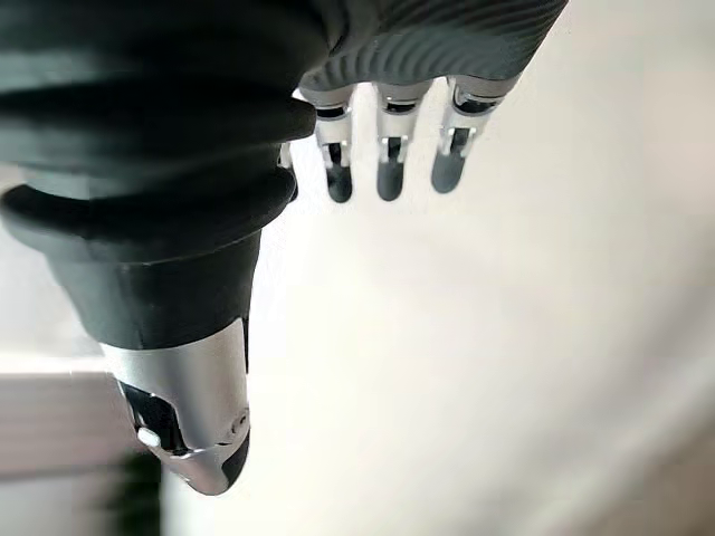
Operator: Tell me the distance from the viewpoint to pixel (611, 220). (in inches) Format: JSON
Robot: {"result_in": 15.2}
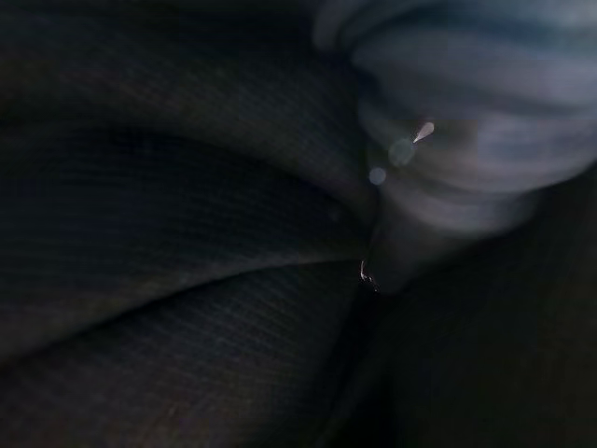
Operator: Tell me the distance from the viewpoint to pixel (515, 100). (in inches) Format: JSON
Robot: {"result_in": 2.3}
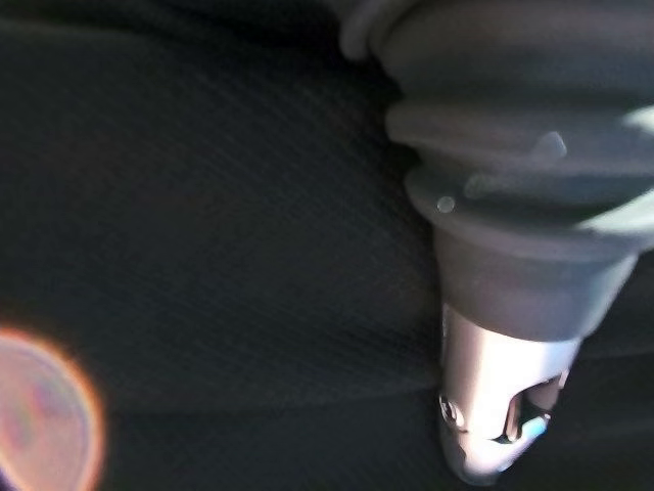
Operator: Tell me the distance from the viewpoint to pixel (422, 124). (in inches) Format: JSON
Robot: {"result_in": 2.4}
